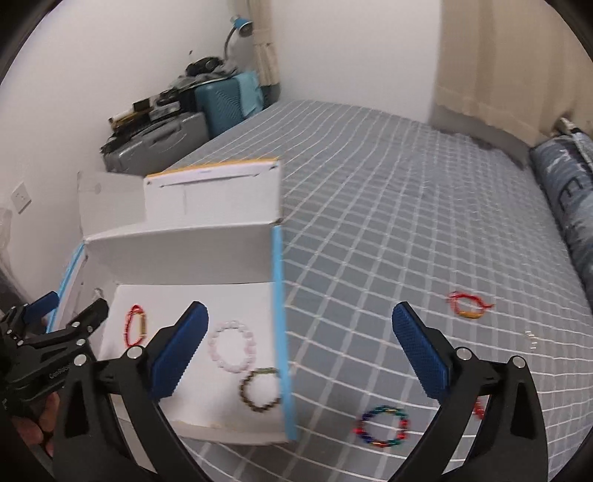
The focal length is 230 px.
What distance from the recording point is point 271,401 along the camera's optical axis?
0.738 feet

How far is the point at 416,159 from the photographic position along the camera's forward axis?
711mm

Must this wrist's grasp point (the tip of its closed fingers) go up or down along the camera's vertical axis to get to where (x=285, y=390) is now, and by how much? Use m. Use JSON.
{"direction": "down", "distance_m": 0.076}

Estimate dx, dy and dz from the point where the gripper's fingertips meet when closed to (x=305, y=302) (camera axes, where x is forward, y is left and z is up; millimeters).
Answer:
(197, -3, -53)

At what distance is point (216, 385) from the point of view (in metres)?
0.235

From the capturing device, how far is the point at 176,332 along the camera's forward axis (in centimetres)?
7.9

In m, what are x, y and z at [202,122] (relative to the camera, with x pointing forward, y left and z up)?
(0.825, 0.433, 0.517)

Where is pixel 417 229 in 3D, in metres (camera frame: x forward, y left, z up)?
(0.453, -0.250, 0.026)

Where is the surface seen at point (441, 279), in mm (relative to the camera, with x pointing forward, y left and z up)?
(353, -249, -67)

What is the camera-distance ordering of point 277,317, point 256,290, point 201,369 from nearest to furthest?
point 277,317 → point 201,369 → point 256,290

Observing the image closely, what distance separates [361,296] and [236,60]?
1.400 metres

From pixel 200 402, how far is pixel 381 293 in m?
0.306

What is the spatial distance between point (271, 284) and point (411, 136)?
86.0 centimetres

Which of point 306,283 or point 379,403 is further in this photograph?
point 306,283

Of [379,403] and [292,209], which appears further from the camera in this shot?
[292,209]

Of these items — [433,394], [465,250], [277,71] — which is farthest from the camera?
[277,71]

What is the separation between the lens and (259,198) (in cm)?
48.4

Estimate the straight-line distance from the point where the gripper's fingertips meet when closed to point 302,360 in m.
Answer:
0.181

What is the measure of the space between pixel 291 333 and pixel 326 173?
46.4 centimetres

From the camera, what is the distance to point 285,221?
46.5 centimetres

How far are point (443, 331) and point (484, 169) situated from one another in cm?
76.5

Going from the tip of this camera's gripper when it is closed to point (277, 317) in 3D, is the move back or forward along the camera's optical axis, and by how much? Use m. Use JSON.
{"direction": "forward", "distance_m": 0.062}

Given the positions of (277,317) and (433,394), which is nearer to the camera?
(433,394)

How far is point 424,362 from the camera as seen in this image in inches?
2.86

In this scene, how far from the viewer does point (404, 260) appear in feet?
1.268

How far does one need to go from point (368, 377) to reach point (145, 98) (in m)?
1.233

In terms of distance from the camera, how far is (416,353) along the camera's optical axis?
0.266ft
